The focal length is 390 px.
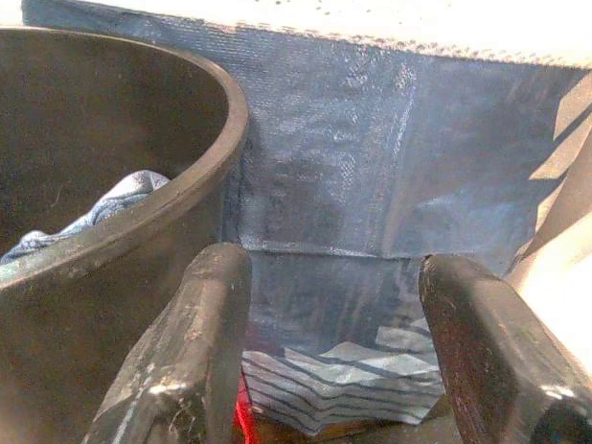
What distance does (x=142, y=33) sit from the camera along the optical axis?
0.29 m

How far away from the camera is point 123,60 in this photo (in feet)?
0.93

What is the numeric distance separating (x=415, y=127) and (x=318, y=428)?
589 mm

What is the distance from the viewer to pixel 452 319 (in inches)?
3.14

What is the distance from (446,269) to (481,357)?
0.02 meters

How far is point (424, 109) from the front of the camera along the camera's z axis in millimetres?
343

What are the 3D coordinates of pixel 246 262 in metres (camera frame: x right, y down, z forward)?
(-0.012, 0.010, 0.093)

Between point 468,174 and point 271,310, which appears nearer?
point 468,174

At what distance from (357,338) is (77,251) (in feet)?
1.56

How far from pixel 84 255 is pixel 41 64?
0.859ft

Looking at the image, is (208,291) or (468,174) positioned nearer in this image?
(208,291)

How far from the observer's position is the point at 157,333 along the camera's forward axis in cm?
6.3

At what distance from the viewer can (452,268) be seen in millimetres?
82

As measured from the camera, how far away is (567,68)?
1.108ft

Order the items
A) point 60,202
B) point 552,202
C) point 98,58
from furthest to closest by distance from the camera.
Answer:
point 552,202
point 60,202
point 98,58

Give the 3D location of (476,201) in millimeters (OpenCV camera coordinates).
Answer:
(198, -22, 421)

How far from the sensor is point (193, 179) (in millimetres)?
142

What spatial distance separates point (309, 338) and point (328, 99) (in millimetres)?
325

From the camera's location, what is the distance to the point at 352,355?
1.823ft

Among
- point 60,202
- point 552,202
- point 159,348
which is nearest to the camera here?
point 159,348

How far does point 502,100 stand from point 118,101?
33.1 cm

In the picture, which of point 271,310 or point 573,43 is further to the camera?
point 271,310

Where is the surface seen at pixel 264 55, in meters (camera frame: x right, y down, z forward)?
(-0.024, -0.129, 0.301)
